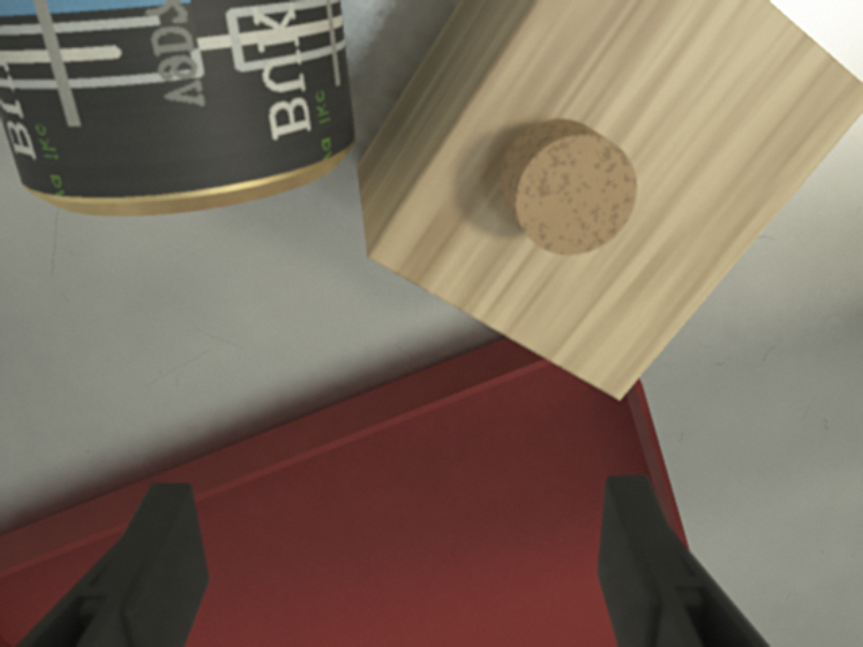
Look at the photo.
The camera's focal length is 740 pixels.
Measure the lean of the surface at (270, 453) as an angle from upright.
roughly 0 deg
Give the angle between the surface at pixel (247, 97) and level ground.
roughly 30 deg
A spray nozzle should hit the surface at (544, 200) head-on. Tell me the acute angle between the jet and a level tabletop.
roughly 90 deg
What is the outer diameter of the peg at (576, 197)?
roughly 2 cm
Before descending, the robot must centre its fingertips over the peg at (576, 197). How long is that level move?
roughly 5 cm
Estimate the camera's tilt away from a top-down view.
roughly 27 deg
